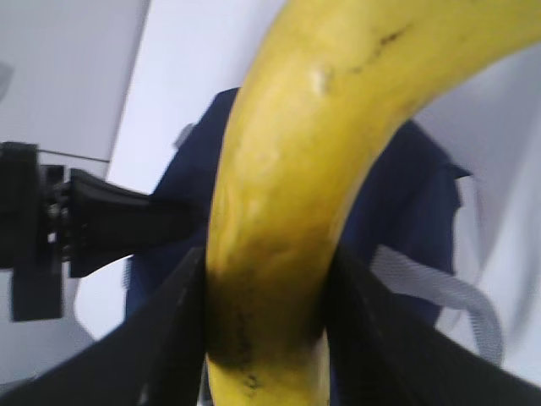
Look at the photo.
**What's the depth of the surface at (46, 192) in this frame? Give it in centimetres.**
It's roughly 21.9 cm from the lens.

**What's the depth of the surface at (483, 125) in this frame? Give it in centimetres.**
It's roughly 35.5 cm from the lens.

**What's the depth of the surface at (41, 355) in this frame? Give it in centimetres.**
It's roughly 72.7 cm from the lens.

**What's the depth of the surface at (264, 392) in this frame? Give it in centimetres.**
It's roughly 10.8 cm from the lens.

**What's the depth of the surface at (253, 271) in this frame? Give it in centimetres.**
It's roughly 9.3 cm from the lens.

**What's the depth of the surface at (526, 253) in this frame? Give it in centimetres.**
It's roughly 32.5 cm from the lens.

